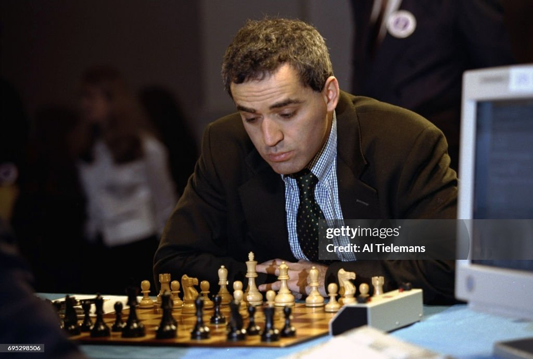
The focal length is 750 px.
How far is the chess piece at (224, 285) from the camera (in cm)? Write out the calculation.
Endpoints: (220, 266), (227, 305)
Real size ≈ 12.0 cm
Size in the image = √((227 − 220)² + (305 − 266)²) = 40 px
Depth = focal length × real size / size in the image = 750 × 12.0 / 40 = 225.0 cm
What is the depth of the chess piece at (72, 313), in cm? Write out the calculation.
Endpoints: (67, 295), (73, 335)
Real size ≈ 10.2 cm
Size in the image = √((73 − 67)² + (335 − 295)²) = 40 px
Depth = focal length × real size / size in the image = 750 × 10.2 / 40 = 191.2 cm
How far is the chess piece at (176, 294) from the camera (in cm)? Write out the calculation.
Endpoints: (174, 280), (178, 308)
Real size ≈ 8.5 cm
Size in the image = √((178 − 174)² + (308 − 280)²) = 28 px
Depth = focal length × real size / size in the image = 750 × 8.5 / 28 = 227.7 cm
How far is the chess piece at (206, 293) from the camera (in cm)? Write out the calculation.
Endpoints: (203, 280), (208, 309)
Real size ≈ 8.5 cm
Size in the image = √((208 − 203)² + (309 − 280)²) = 29 px
Depth = focal length × real size / size in the image = 750 × 8.5 / 29 = 219.8 cm
